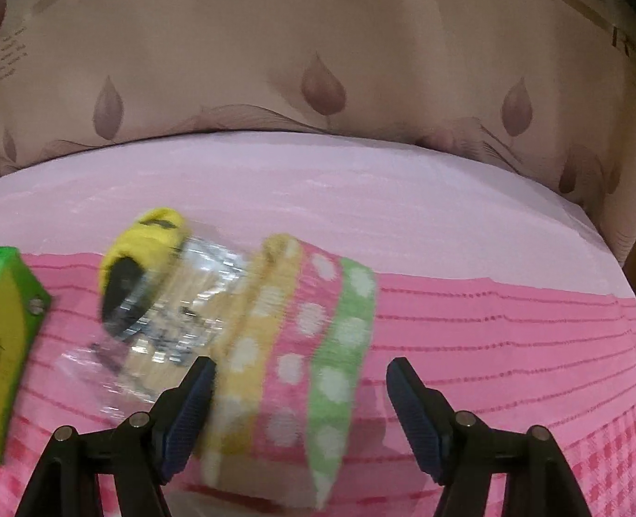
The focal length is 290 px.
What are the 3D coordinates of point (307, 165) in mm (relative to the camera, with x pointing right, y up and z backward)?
(-10, 92, -271)

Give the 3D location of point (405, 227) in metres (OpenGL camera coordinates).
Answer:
(0.069, 0.025, -0.220)

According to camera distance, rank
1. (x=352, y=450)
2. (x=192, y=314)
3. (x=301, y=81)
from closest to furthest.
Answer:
(x=352, y=450) → (x=192, y=314) → (x=301, y=81)

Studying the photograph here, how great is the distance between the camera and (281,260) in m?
0.131

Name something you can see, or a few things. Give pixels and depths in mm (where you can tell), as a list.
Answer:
- clear packet [164,315]
- folded polka-dot towel [304,343]: 108 mm

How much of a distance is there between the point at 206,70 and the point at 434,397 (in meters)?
0.353

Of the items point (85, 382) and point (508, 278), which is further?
point (508, 278)

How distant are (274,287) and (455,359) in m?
0.111

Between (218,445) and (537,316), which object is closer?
(218,445)

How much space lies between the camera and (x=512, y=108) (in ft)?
0.924

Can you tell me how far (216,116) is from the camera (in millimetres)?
296

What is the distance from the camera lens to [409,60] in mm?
231

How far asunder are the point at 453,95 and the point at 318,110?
0.525 ft

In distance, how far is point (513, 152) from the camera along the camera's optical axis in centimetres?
33.1

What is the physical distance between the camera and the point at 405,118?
29.8 centimetres

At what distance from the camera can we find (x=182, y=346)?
0.119 meters

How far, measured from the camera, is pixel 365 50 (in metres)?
0.230

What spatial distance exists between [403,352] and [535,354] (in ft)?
0.348
